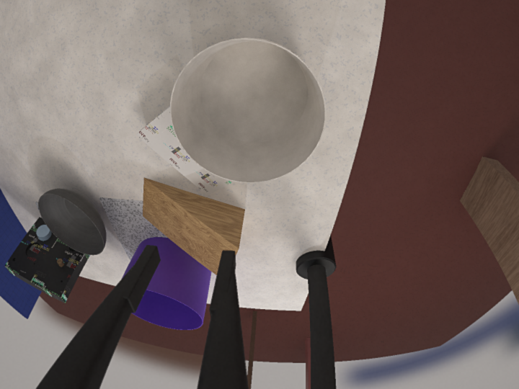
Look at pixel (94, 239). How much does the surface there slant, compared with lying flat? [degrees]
47
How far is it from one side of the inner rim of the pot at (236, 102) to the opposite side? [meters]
0.162
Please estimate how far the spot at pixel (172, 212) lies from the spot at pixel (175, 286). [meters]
0.147
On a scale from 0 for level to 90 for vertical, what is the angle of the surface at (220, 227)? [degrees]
90
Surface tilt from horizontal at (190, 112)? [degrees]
84
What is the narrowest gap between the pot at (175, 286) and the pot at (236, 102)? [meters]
0.267
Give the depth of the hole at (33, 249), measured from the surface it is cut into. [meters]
0.009
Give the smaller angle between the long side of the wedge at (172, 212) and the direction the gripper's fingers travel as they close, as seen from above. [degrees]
19
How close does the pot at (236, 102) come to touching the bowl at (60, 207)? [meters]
0.292
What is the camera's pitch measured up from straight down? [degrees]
39
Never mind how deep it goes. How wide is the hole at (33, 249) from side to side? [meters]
0.050
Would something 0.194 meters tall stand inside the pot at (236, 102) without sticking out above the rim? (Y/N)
N
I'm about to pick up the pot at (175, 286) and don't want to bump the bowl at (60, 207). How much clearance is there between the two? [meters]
0.066
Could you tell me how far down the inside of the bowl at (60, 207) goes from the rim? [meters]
0.055
